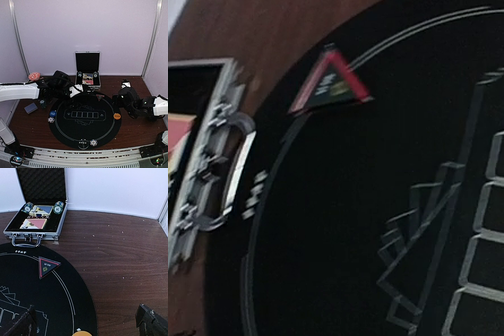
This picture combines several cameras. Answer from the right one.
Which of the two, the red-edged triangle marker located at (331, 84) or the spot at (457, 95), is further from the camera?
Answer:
Farther: the red-edged triangle marker located at (331, 84)
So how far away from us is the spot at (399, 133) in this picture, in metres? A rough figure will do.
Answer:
I'd say 0.27 m.
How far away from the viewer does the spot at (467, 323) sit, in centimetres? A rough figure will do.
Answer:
21 cm from the camera.
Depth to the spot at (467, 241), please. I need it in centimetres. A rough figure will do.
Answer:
About 23 cm from the camera.
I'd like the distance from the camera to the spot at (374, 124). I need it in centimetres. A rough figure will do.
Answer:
29 cm from the camera.
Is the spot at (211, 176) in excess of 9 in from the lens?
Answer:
yes
